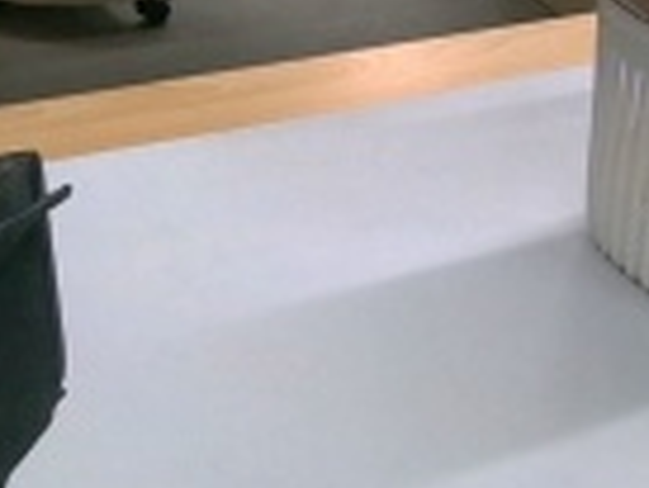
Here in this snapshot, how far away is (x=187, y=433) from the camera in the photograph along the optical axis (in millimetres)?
314

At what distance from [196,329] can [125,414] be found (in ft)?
0.137

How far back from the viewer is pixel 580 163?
1.411 ft

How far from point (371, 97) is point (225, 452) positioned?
25.5cm

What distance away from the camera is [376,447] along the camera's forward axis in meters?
0.306

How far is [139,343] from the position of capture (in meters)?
0.346

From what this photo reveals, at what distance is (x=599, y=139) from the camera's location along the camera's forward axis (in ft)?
1.146

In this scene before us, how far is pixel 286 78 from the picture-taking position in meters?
0.537

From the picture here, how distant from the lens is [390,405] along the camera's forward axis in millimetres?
320

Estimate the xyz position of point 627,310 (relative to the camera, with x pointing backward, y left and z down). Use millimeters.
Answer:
(-351, -105, 23)

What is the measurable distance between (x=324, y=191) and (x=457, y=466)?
149 mm

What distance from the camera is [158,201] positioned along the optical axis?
0.412m

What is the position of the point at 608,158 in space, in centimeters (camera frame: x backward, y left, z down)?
(-34.5, -9.8, -2.9)

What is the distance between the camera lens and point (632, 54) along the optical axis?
1.023 ft

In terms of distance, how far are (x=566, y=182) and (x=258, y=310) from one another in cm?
14.4

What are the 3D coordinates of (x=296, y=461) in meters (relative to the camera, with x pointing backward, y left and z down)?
(-0.303, 0.007, 0.061)

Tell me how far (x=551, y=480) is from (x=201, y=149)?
219mm
